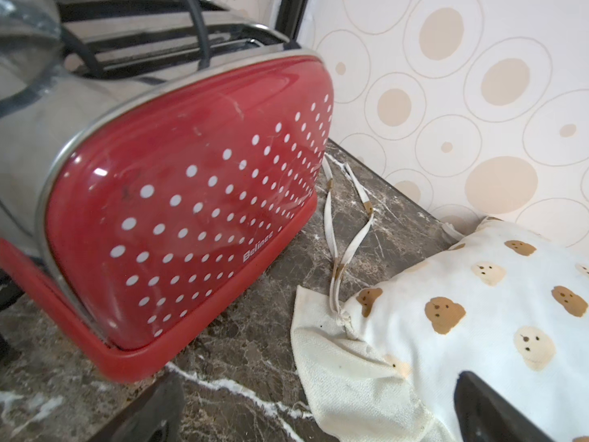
Input: What translation, sideways and vertical only, points the jaws at the red dotted toaster at pixel [165, 169]? Tell me briefly.
Output: Just 71 millimetres left and 56 millimetres up.
Input: How far does the hand have to reach forward to get level with the red dotted toaster at pixel [165, 169]? Tell me briefly.
Output: Still 63 millimetres.
